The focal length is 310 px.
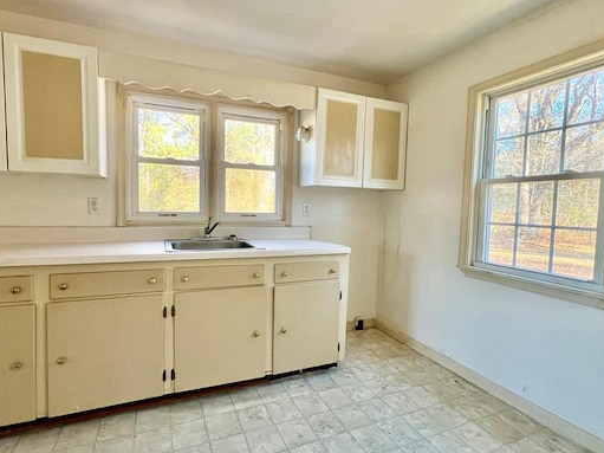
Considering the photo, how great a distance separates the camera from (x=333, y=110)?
2.51m

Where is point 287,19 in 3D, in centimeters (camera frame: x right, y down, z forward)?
(-10, -132, 197)

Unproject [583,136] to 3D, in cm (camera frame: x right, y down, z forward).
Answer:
(149, -48, 180)

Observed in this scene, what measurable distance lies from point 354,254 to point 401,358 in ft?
3.25

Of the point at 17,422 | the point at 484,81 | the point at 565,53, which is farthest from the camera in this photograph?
the point at 484,81

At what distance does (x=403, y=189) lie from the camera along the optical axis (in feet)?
9.49

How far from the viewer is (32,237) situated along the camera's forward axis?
189 cm

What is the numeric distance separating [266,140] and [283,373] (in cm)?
186

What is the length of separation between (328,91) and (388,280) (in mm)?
1830

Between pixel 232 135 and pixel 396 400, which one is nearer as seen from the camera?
pixel 396 400

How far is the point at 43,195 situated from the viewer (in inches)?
75.6

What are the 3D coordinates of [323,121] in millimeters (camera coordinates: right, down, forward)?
(152, -833, 2468)

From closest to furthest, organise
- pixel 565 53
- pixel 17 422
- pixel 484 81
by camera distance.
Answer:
pixel 17 422 < pixel 565 53 < pixel 484 81

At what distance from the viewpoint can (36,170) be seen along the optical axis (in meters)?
1.67

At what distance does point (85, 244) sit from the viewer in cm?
195

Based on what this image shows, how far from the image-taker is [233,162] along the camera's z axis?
8.29 feet

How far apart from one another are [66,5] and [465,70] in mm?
2680

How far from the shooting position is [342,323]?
2382mm

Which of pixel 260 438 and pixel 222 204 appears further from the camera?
pixel 222 204

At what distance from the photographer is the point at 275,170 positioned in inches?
106

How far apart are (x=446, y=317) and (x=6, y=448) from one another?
9.29 ft

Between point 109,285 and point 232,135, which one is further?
point 232,135

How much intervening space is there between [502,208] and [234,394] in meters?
2.17
